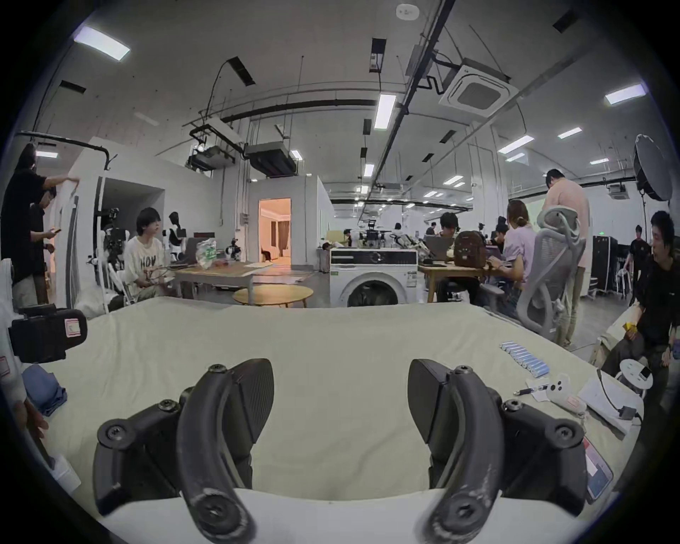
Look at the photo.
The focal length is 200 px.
Point (343, 349) sits 0.58 m from the camera.
Measured point to point, point (343, 349) and point (336, 141) are 8.24 m apart.
Seen from the camera, of point (335, 272) and point (182, 171) the further one is point (182, 171).
Point (313, 423) has a depth from the camera of 0.29 m.
From the lens, point (336, 141) is about 6.85 m away.
Seen from the camera, point (325, 223) lies at a depth of 7.25 m.
From the viewpoint of this photo, point (326, 406) is 0.34 m away.
